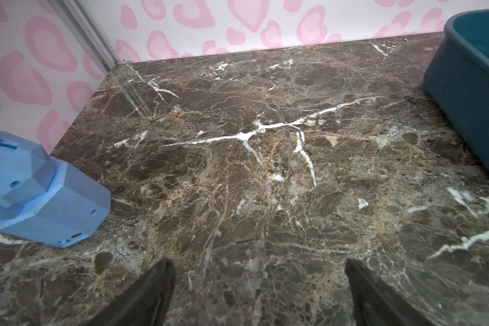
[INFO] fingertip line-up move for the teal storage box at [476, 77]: Right by 20.9 cm, up by 7.8 cm
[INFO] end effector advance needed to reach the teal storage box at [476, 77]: 13.0 cm
